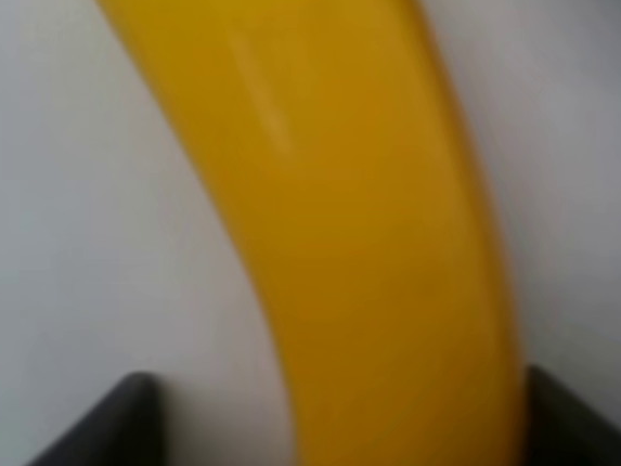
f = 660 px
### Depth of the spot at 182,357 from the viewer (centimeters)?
12

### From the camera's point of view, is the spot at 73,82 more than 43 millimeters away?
Yes.

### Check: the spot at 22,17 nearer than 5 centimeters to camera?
No.

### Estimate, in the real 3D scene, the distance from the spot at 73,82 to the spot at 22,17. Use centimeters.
1

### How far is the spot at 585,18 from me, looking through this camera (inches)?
4

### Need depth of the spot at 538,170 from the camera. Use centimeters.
11

